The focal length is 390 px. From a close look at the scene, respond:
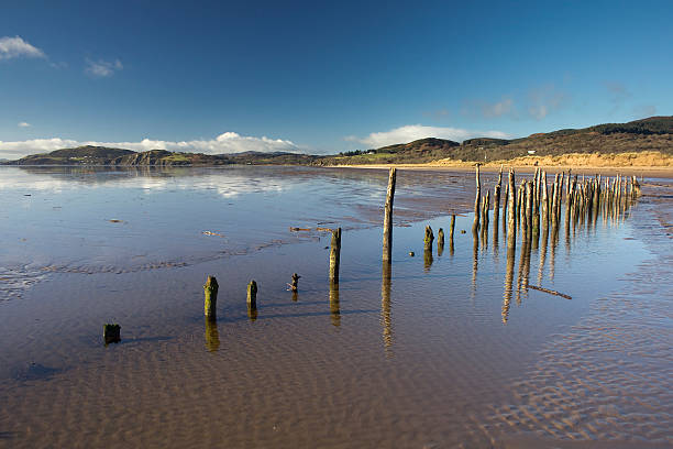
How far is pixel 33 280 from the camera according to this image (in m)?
12.8

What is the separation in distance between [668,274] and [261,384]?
44.9ft

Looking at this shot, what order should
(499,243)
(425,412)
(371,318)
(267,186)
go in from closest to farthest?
(425,412), (371,318), (499,243), (267,186)

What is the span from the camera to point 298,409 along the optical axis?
20.6ft

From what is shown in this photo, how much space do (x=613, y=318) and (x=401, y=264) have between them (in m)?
6.93

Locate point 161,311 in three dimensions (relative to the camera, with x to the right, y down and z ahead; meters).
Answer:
(-4.55, 2.27, 10.23)

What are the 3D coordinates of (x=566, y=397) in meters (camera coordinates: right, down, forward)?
(3.78, 2.85, 6.48)

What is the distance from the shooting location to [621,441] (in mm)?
5461

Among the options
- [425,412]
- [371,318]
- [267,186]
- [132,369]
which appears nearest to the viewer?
[425,412]

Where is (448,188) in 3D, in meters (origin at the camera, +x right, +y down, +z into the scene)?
(14.45, -4.63, 51.03)

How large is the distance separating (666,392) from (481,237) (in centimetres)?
1352

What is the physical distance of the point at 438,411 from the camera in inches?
244

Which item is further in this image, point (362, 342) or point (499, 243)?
point (499, 243)

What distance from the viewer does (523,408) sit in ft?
20.4

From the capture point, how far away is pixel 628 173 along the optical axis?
65438 millimetres

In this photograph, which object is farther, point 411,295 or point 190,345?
point 411,295

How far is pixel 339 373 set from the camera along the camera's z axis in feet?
24.0

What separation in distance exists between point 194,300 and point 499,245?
13.6 m

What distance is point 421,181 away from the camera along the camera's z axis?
66.0 metres

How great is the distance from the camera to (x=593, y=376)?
706 cm

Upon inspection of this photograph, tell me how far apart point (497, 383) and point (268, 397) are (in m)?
3.98

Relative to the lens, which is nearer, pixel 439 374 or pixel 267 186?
pixel 439 374

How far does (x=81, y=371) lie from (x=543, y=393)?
8270 millimetres
